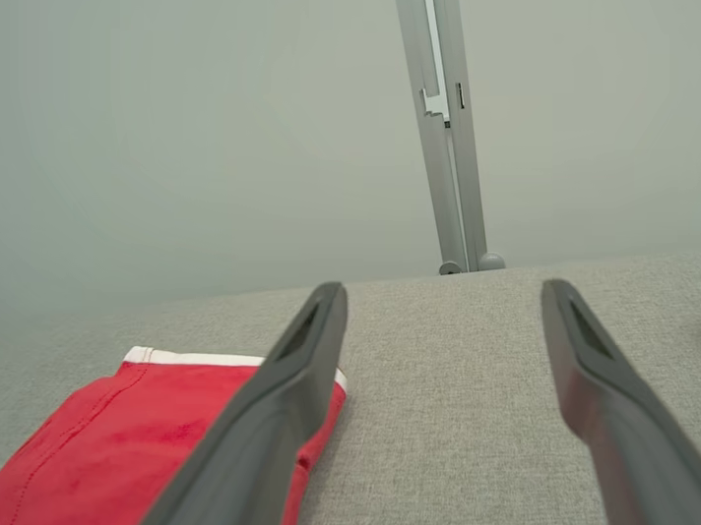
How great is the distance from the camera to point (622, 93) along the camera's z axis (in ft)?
1.917

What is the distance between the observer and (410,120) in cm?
67.4

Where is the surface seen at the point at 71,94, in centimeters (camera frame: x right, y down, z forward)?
(-41.6, -25.3, 79.1)

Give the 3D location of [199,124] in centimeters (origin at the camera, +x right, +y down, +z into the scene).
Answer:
(-22.0, -20.5, 75.9)

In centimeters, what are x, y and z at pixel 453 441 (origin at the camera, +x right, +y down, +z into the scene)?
(5.7, 9.9, 26.3)

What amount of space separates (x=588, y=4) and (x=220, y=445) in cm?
66.6

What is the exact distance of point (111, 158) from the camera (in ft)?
2.713

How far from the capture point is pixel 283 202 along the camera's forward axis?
0.783 meters

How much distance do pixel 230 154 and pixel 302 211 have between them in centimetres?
13.5

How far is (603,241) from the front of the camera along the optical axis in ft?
2.227

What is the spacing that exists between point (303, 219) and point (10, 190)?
0.523 metres

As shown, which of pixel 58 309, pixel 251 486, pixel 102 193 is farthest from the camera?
pixel 58 309

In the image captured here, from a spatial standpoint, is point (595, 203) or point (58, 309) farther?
point (58, 309)

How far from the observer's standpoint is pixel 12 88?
81.3cm

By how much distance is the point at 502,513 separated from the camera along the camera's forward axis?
0.219 m

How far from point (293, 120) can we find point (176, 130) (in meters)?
0.187

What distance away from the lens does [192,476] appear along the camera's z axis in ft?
0.226

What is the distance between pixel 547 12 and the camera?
0.571 m

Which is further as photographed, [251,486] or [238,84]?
[238,84]

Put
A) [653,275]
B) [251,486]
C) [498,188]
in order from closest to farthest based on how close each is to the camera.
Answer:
[251,486]
[653,275]
[498,188]

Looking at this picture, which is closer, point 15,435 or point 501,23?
point 15,435

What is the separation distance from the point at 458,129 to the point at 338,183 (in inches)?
7.74

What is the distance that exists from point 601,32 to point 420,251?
15.38 inches
